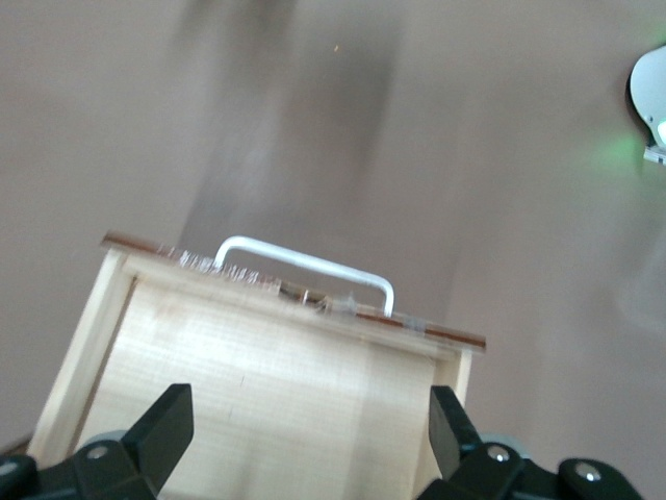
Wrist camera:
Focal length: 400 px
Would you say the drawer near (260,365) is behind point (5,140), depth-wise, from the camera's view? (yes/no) no
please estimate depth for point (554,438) 53.7 centimetres
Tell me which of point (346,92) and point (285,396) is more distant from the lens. point (346,92)
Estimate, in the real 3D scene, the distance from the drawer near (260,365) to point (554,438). 42.6 centimetres
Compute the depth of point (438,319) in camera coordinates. 53.1 centimetres
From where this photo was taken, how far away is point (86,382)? 32.7 centimetres
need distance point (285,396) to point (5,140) 44.6 centimetres
